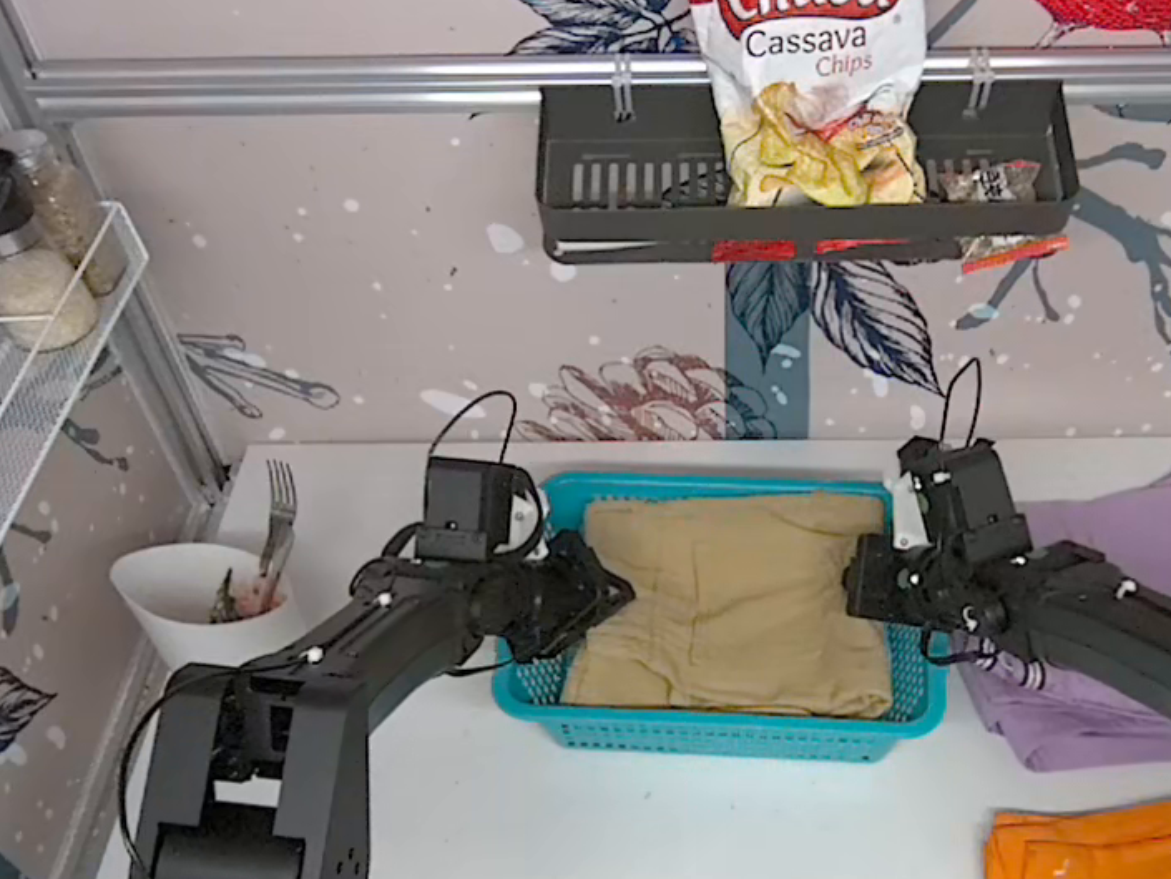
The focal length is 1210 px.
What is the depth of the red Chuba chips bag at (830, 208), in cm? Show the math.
Actual size ≈ 13.4 cm
Opposite edges: (739, 211), (921, 206)
Size in pixels = sqrt((921 - 739)^2 + (211 - 206)^2) = 182 px
Depth = focal length * actual size / size in pixels = 1210 * 13.4 / 182 = 89.1 cm
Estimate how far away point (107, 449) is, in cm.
111.1
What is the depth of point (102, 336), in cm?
88.2
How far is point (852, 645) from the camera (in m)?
0.967
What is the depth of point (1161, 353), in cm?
121.2
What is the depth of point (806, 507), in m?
1.055
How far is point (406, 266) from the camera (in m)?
1.114
